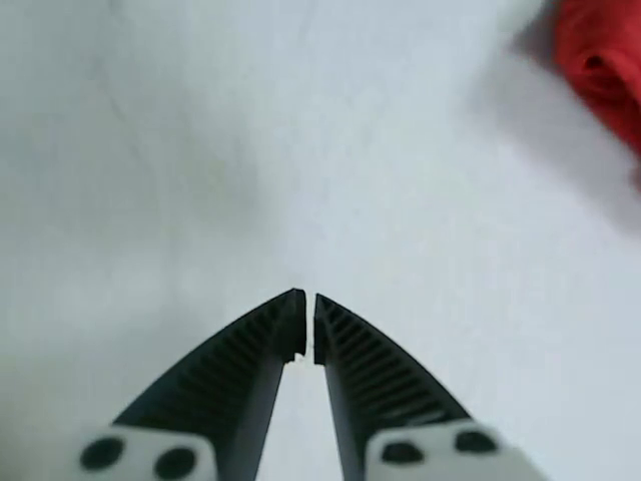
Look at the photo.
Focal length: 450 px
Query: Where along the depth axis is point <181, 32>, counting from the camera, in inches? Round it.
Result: 6 inches
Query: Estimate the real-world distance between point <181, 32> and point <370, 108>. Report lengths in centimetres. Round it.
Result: 7 centimetres
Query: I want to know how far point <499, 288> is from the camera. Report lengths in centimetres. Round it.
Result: 18 centimetres
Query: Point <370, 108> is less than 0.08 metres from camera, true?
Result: no
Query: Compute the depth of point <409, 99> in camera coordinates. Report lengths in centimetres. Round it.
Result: 18 centimetres
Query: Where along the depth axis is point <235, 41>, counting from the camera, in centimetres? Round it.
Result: 16 centimetres
